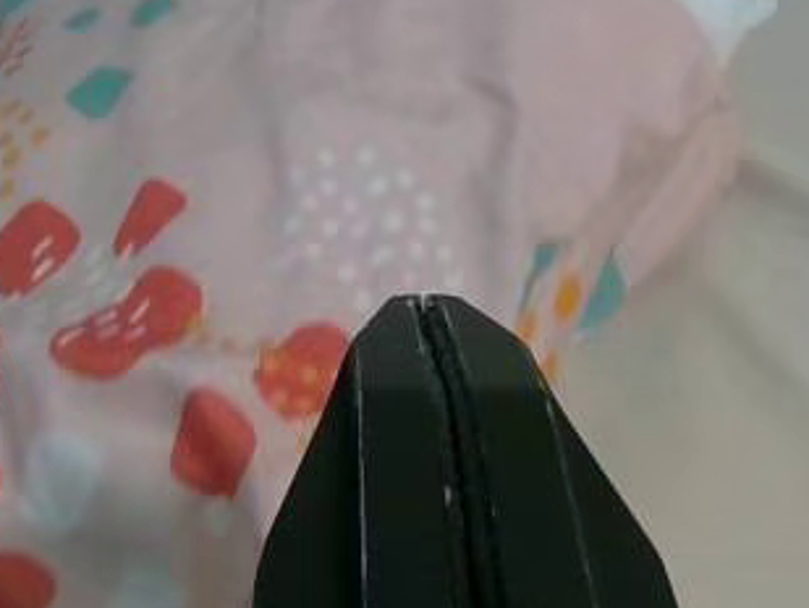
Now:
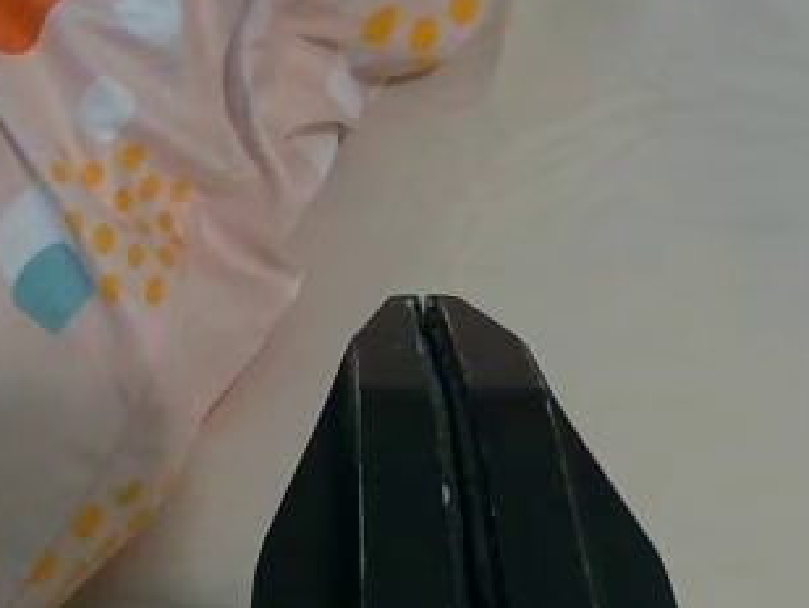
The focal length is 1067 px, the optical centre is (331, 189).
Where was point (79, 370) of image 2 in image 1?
out of view
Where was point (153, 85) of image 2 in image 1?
out of view
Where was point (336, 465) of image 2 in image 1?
on the gripper
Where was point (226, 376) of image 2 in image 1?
out of view
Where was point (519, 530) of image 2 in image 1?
on the gripper
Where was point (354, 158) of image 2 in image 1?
out of view
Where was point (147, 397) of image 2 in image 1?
out of view
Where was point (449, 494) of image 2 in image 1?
on the gripper
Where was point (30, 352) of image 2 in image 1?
out of view
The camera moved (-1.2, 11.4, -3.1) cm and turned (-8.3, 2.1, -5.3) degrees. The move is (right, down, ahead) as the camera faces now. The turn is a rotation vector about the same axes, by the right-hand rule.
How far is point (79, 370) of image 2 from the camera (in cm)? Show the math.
Match in image 1: out of view, so can't triangulate
Depth ≈ 30.2 cm
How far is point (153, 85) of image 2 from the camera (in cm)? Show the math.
Match in image 1: out of view, so can't triangulate
Depth ≈ 31.8 cm
